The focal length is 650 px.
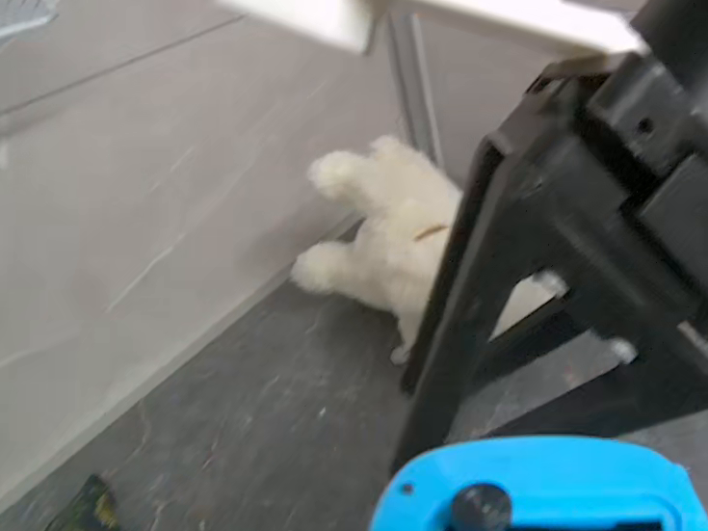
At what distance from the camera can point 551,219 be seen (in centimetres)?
12.2

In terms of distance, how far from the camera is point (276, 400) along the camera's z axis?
57.8 cm

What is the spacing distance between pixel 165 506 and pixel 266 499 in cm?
7.4

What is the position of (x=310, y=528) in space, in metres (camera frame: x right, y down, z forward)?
(-0.024, 0.167, 0.461)

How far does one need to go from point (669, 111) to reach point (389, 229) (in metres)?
0.44

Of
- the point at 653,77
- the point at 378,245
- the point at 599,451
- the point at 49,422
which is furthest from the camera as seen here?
the point at 49,422

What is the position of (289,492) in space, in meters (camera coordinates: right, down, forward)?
(-0.040, 0.153, 0.492)

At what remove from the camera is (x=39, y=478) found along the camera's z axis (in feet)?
1.91

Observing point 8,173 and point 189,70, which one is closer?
point 8,173

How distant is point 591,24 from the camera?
13.2 cm

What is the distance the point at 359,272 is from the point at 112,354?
22.8 centimetres

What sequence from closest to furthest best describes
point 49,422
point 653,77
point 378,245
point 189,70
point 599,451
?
point 599,451
point 653,77
point 378,245
point 49,422
point 189,70

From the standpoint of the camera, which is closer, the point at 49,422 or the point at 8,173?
the point at 8,173

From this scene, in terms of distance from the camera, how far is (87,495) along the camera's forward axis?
49.8 cm

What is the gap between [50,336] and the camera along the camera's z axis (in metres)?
0.60

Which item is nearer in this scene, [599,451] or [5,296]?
[599,451]

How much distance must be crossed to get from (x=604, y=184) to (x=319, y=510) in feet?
1.31

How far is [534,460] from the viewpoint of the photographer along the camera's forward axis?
0.08m

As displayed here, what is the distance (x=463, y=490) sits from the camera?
0.07 metres

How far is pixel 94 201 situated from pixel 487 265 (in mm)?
535

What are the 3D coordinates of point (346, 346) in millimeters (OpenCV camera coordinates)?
(0, 69, 610)

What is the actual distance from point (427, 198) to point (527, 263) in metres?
0.48

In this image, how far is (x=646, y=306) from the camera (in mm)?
122
